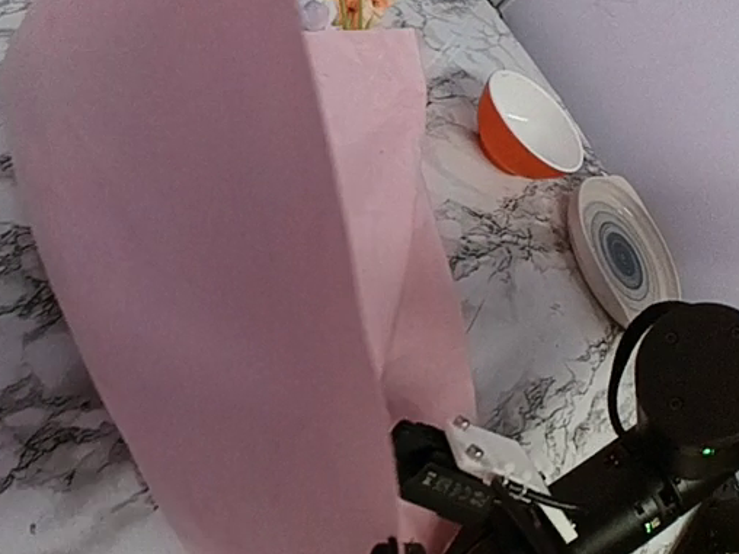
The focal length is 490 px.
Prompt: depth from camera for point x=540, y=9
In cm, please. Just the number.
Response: 65.5

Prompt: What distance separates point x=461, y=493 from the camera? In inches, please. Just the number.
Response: 7.2

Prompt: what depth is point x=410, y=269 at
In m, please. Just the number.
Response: 0.322

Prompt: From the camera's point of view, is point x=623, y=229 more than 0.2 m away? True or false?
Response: True

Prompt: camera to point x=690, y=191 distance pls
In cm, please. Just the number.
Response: 55.2

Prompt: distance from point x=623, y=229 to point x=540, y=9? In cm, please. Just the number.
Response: 39.1

